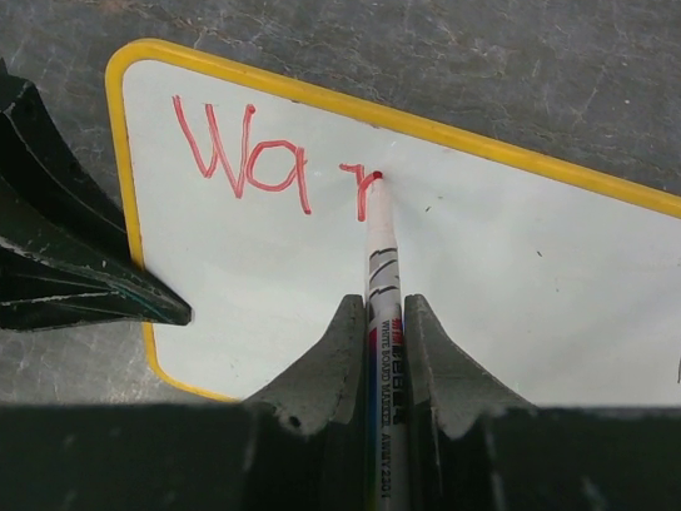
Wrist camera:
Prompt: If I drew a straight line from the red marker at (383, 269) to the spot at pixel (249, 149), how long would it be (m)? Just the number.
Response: 0.082

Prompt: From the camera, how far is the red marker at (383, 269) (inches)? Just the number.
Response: 5.4

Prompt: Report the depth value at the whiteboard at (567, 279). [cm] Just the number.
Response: 19.6

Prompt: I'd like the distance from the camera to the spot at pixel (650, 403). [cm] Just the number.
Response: 23.2

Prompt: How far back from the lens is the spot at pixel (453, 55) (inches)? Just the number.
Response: 13.8

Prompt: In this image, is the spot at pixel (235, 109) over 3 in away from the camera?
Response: yes

